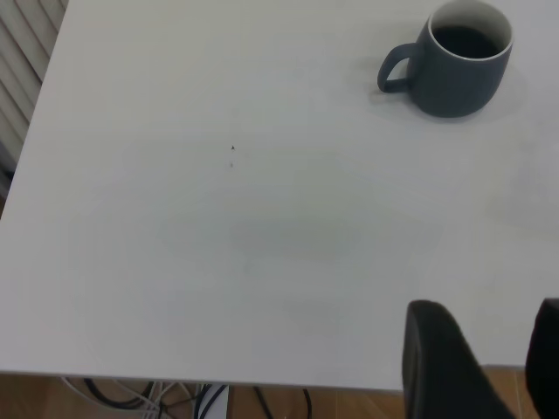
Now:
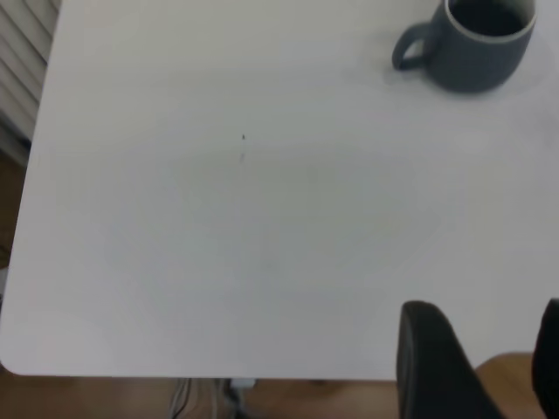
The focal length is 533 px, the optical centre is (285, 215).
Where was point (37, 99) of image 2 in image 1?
[29, 120]
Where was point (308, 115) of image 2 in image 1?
[296, 129]
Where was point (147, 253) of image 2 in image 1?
[128, 252]
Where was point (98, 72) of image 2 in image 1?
[93, 82]
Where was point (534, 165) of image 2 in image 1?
[511, 183]
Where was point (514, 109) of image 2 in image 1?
[492, 132]
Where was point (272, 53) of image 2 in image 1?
[264, 72]
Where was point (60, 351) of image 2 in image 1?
[30, 347]
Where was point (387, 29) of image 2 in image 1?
[373, 56]
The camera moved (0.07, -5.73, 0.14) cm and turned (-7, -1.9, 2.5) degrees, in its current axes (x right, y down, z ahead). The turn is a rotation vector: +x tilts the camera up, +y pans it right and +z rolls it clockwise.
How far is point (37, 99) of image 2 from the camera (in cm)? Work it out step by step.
Same point in image 1: (29, 120)
Lens distortion: small
Corrected for the turn = (29, 120) rotated by (7, 1.9, -2.5) degrees = (38, 64)
Shift in y = 64 - 99 = -35 px
Pixels from centre = 64 - 215 = -151 px
Depth = (focal length × move down - pixels from centre × move ahead) / shift = (533 × (-5.73) - (-151) × 0.14) / (-35) = (-3054.09 - (-21.14)) / (-35) = -3032.95 / (-35) = 86.7 cm
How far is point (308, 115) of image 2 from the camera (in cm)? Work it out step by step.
Same point in image 1: (296, 129)
Lens distortion: small
Corrected for the turn = (296, 129) rotated by (7, 1.9, -2.5) degrees = (309, 60)
Shift in y = 60 - 115 = -55 px
Pixels from centre = 60 - 215 = -155 px
Depth = (focal length × move down - pixels from centre × move ahead) / shift = (533 × (-5.73) - (-155) × 0.14) / (-55) = (-3054.09 - (-21.7)) / (-55) = -3032.39 / (-55) = 55.1 cm
